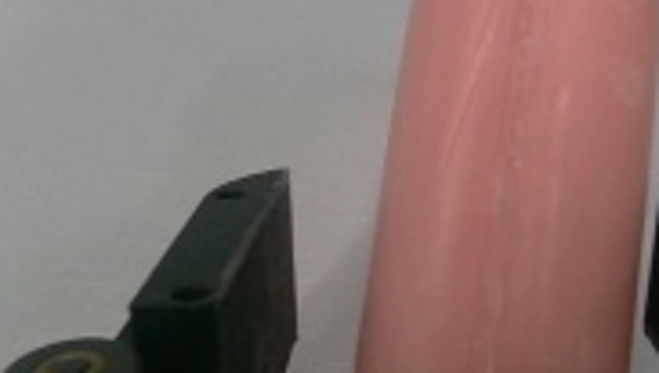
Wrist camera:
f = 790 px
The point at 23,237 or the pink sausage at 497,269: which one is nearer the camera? The pink sausage at 497,269.
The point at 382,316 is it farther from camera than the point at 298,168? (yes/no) No.
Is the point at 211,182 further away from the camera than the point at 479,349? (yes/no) Yes.
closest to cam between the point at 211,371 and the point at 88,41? The point at 211,371.
